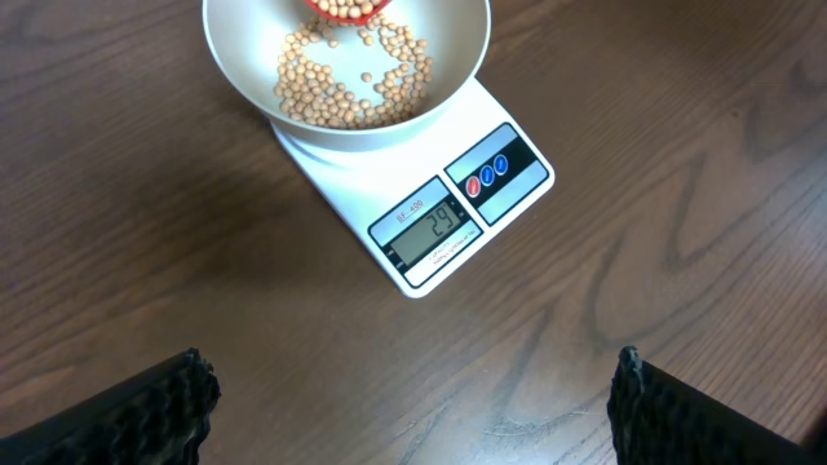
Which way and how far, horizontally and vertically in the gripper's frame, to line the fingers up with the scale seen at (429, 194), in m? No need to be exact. right by 0.01, down by 0.04
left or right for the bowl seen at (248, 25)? left
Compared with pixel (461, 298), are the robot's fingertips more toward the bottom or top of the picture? Bottom
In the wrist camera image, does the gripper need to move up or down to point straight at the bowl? up
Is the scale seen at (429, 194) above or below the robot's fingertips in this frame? Above
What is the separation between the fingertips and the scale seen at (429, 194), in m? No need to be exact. 0.22
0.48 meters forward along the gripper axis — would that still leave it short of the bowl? Nope
